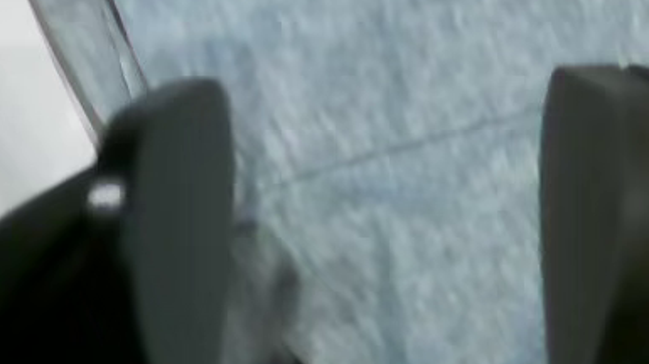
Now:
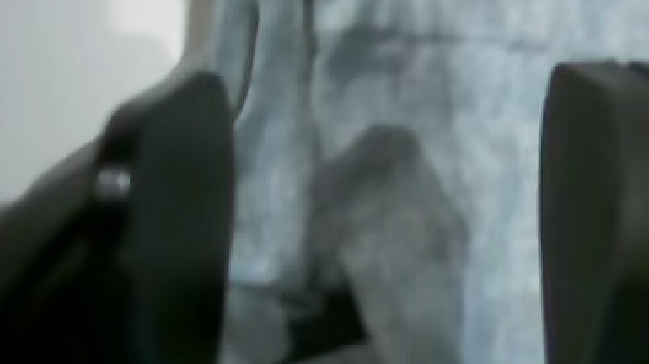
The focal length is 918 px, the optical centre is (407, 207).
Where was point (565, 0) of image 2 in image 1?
[375, 119]
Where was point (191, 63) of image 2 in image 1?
hidden
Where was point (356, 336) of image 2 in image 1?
out of view
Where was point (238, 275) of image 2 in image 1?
out of view
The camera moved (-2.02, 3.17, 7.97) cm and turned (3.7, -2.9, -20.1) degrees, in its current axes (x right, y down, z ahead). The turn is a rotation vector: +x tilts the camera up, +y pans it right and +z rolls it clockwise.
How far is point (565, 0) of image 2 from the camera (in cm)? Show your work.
Same point in image 1: (375, 119)
Lens distortion: small
Corrected for the turn = (375, 119) rotated by (-3.7, 2.9, 20.1) degrees = (442, 180)
Parallax in y = 180 - 0 = 180 px
Pixels from centre = 180 - 207 = -27 px
Depth = (focal length * move down - pixels from centre * move ahead) / parallax = (918 * 3.17 - (-27) * 7.97) / 180 = (2910.06 - (-215.19)) / 180 = 3125.25 / 180 = 17.4 cm
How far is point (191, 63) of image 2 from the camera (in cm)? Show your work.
Same point in image 1: hidden, so can't triangulate
Estimated depth ~ 16.0 cm
